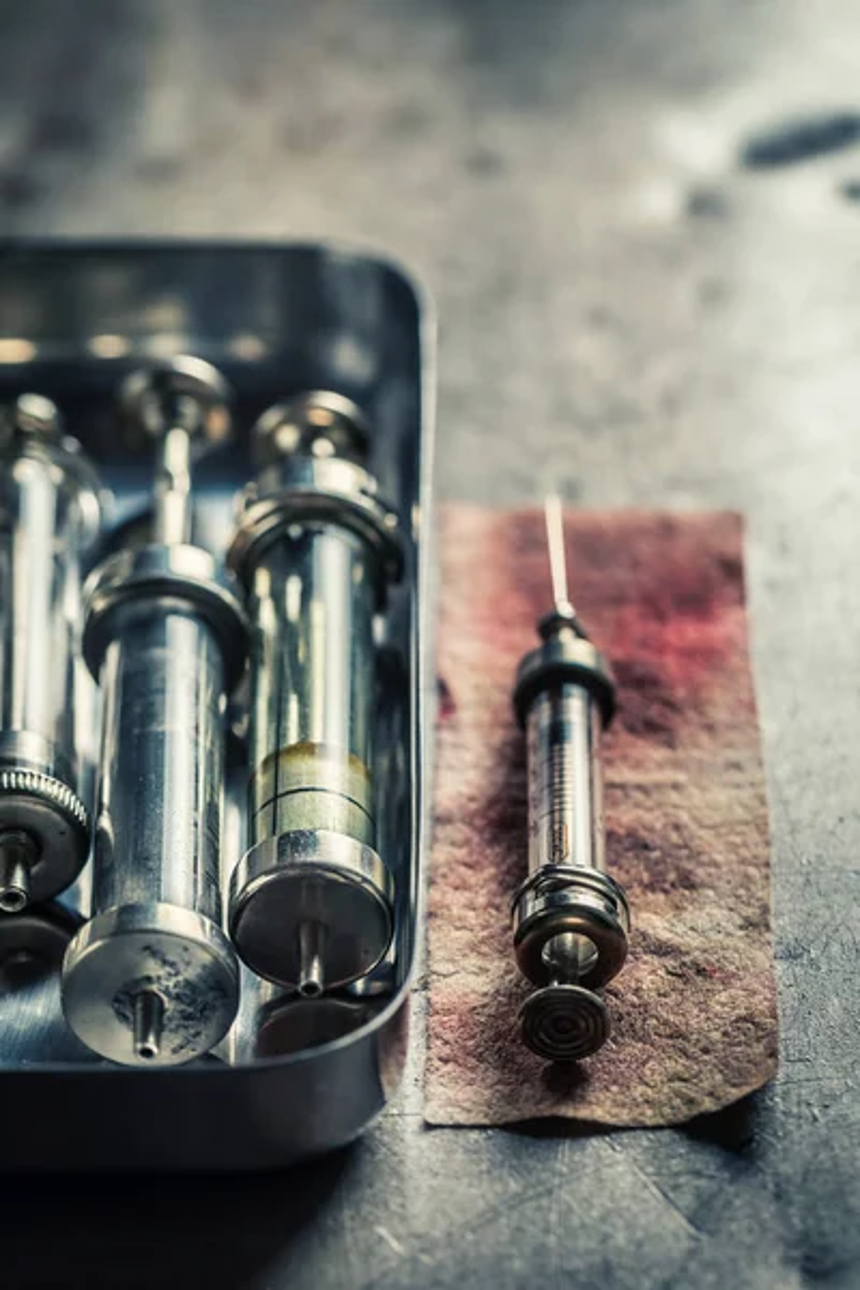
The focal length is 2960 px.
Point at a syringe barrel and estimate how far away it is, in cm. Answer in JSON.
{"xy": [314, 682], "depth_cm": 40.0}
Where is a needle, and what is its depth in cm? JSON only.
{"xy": [557, 555], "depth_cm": 45.7}
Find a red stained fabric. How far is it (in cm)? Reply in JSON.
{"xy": [650, 820], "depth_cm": 41.4}
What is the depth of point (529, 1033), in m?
0.38
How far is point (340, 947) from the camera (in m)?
0.38
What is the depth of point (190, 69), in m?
0.58
